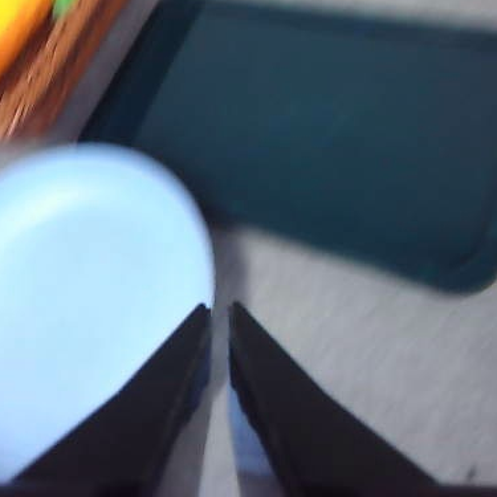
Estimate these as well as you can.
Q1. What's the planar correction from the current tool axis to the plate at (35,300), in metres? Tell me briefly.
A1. It's 0.110 m to the left and 0.128 m down.

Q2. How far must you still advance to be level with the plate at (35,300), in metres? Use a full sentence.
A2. The fingertips would draw even with the plate at (35,300) after a forward move of 0.207 m.

